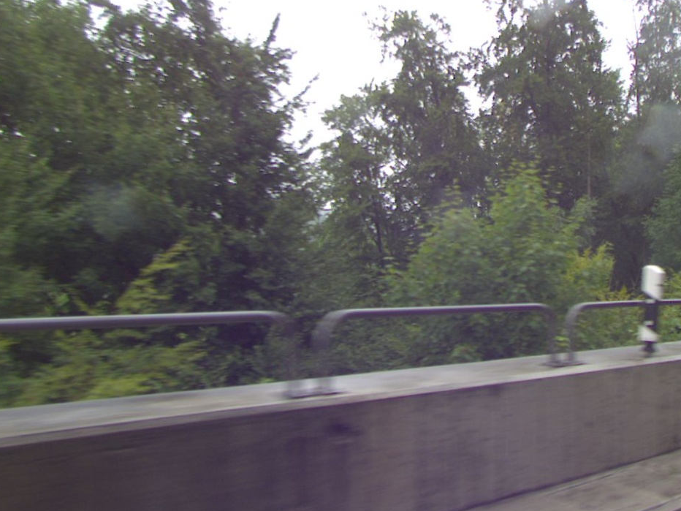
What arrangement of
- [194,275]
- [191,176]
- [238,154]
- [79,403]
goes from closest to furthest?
[79,403], [194,275], [191,176], [238,154]

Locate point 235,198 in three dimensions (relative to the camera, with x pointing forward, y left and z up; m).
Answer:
(17.83, 2.48, 1.30)

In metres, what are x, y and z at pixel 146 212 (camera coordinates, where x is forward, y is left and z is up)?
(14.96, 3.83, 0.83)

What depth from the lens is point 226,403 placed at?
1372 cm

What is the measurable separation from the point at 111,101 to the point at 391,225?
16750mm

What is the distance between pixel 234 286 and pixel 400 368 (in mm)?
4328

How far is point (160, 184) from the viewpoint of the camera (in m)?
15.2

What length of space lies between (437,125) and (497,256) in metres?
15.3

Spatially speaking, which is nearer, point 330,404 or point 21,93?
point 21,93

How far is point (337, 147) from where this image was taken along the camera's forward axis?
1159 inches

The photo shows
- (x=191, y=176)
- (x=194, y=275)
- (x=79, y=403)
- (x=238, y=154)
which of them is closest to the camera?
(x=79, y=403)

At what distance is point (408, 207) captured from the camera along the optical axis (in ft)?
101

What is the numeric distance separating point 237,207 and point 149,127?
3.16 m

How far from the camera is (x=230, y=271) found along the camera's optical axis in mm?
19314

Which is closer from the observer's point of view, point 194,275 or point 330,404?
point 194,275

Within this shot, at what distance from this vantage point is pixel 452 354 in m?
14.2

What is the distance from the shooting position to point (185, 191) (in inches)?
643

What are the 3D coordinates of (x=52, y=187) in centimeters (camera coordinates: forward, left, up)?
(1479, 556, 126)

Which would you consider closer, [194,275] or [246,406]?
[194,275]

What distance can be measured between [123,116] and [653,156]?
24.9 metres

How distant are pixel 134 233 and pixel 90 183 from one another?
1.80m

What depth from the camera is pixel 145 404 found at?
48.0ft

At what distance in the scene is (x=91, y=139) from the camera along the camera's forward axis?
18.4m
